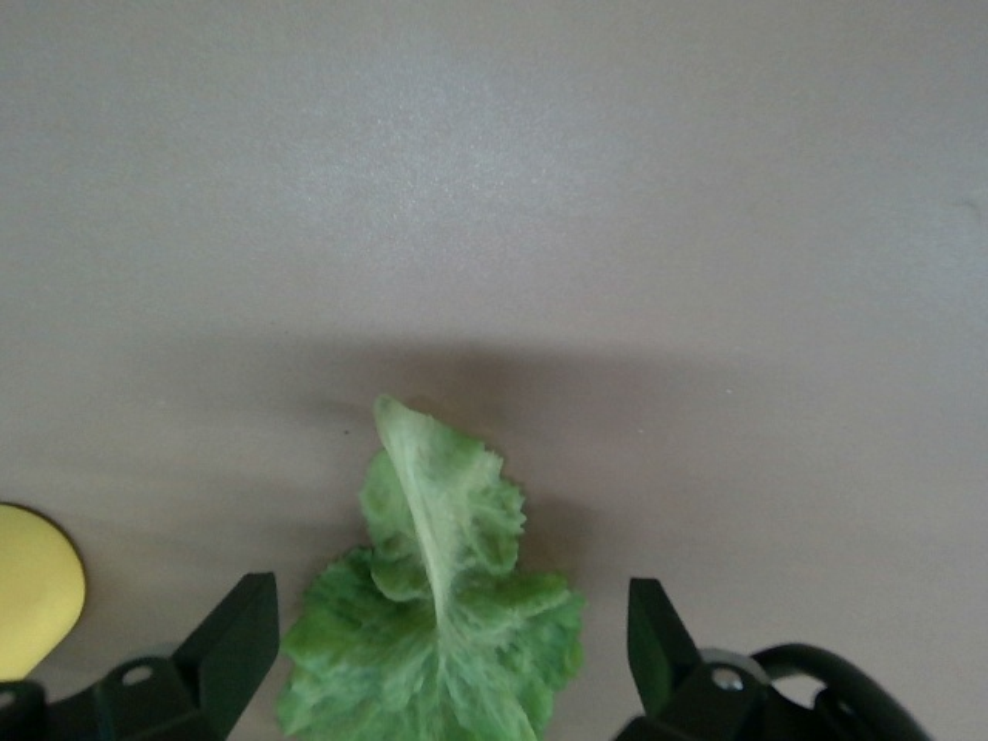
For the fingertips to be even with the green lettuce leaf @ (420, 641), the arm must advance 5.3 centimetres.
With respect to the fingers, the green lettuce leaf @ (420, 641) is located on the left.
